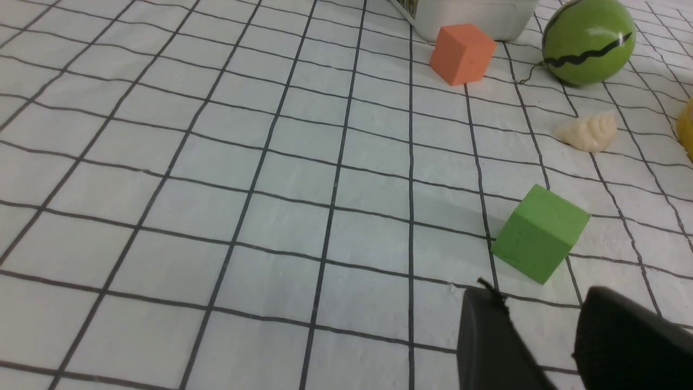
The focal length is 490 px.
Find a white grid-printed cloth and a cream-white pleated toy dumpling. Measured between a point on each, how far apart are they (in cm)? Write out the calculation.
White grid-printed cloth: at (263, 188), depth ~ 29.0 cm
Cream-white pleated toy dumpling: at (590, 131), depth ~ 38.1 cm
Gap across the image ~ 24.3 cm
Depth gap = 38.1 - 29.0 = 9.1 cm
Straight-line distance = sqrt(gap across the image**2 + depth gap**2) = sqrt(24.3**2 + 9.1**2) = 25.9 cm
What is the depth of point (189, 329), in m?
0.22
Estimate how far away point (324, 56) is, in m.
0.41
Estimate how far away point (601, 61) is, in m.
0.42
